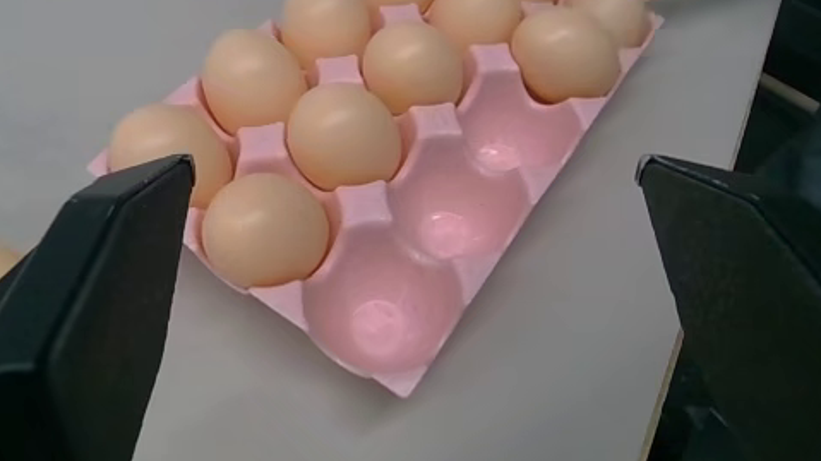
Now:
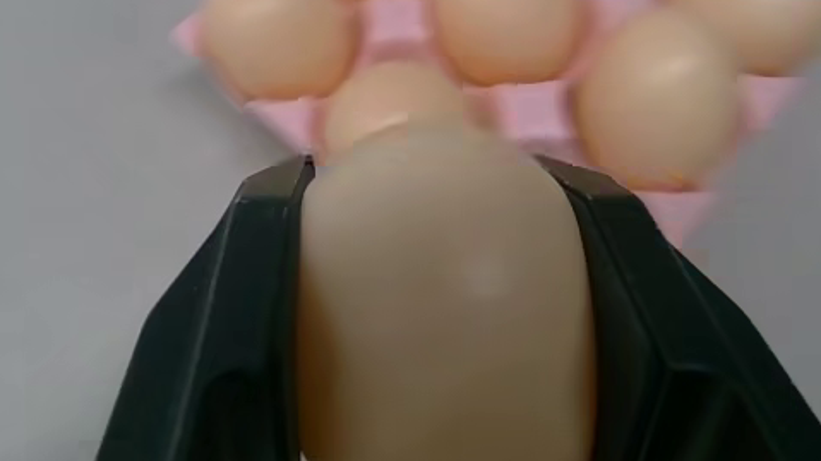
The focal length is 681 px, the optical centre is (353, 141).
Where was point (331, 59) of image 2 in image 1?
[210, 178]
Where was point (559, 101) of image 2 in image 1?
[386, 198]
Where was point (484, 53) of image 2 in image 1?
[327, 166]
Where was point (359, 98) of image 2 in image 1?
[228, 205]
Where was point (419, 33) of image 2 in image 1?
[279, 155]
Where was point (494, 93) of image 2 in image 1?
[336, 195]
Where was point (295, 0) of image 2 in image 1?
[181, 136]
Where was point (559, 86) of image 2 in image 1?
[387, 187]
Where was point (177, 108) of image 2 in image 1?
hidden
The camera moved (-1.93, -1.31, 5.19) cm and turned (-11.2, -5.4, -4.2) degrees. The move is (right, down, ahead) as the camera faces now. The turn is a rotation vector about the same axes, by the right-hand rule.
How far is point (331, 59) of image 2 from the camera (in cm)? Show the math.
In image 1: (210, 178)
Lens distortion: small
Corrected for the turn = (210, 178) rotated by (11.2, 5.4, 4.2) degrees = (278, 36)
Disparity in x = 278 - 331 = -53 px
Pixels from centre = 278 - 353 = -75 px
Depth = (focal length * move right - pixels from centre * move ahead) / disparity = (681 * (-1.93) - (-75) * 5.19) / (-53) = (-1314.33 - (-389.25)) / (-53) = -925.08 / (-53) = 17.5 cm
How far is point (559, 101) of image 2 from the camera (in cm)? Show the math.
In image 1: (386, 198)
Lens distortion: small
Corrected for the turn = (386, 198) rotated by (11.2, 5.4, 4.2) degrees = (452, 69)
Disparity in x = 452 - 559 = -107 px
Pixels from centre = 452 - 353 = 99 px
Depth = (focal length * move right - pixels from centre * move ahead) / disparity = (681 * (-1.93) - 99 * 5.19) / (-107) = (-1314.33 - 513.81) / (-107) = -1828.14 / (-107) = 17.1 cm
